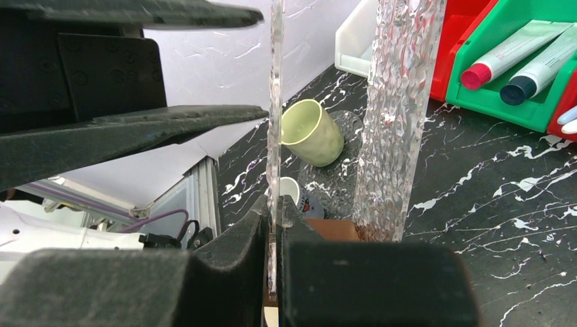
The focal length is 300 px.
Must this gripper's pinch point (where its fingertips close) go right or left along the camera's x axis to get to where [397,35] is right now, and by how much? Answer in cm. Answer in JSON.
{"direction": "right", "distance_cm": 5.1}

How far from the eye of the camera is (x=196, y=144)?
0.728 metres

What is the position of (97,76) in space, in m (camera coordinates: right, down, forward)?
(-0.091, -0.043, 0.139)

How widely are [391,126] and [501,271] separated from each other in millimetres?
289

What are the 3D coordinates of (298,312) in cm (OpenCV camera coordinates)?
(0.1, 1.5, 3.0)

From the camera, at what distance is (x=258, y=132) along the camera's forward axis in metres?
0.688

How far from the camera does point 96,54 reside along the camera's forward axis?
0.449 ft

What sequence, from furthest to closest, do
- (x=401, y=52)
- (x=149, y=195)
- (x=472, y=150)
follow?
(x=149, y=195)
(x=472, y=150)
(x=401, y=52)

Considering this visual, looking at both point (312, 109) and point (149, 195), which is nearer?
point (312, 109)

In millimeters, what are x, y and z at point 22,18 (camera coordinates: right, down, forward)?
(-100, -55, 110)

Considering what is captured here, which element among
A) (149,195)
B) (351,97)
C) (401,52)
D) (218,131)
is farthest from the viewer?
(149,195)

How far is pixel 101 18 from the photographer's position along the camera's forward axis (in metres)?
0.109

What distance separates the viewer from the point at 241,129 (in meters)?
0.714

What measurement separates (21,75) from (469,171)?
0.427m

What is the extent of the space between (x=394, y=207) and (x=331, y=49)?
566 millimetres

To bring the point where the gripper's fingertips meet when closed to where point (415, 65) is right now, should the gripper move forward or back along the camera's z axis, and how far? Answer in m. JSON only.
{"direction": "back", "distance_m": 0.042}

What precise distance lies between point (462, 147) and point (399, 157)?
33.1 cm

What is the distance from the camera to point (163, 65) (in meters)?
0.566

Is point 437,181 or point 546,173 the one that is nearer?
point 546,173

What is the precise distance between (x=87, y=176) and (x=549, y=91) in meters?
0.889

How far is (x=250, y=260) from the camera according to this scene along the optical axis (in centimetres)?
7.0

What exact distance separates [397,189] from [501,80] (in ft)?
1.175

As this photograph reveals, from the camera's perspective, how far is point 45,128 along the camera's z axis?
0.380 feet

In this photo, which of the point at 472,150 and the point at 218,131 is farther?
the point at 218,131

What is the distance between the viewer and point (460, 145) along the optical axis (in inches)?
15.55

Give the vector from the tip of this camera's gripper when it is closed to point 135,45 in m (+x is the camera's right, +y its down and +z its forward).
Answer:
(-0.073, -0.081, 0.005)

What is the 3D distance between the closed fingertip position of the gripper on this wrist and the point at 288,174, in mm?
416
